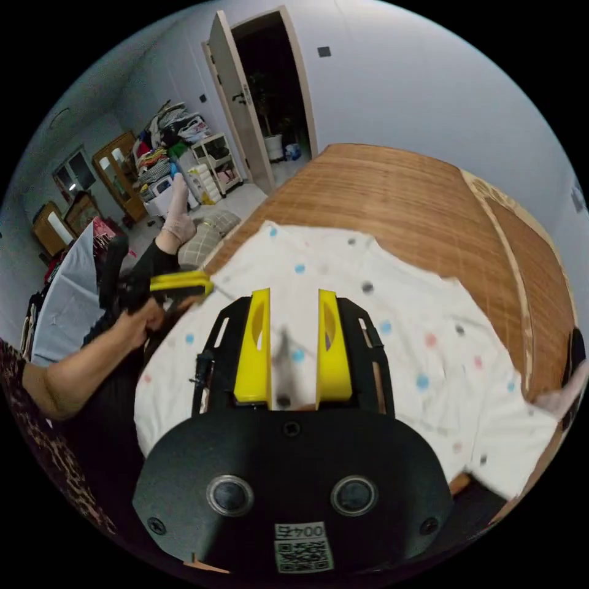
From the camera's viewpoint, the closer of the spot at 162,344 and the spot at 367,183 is the spot at 162,344.
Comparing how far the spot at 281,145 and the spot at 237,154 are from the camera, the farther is the spot at 281,145.
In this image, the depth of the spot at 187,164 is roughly 6.0 feet.
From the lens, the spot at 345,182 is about 2.0 feet away.
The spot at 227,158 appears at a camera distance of 6.8 feet.
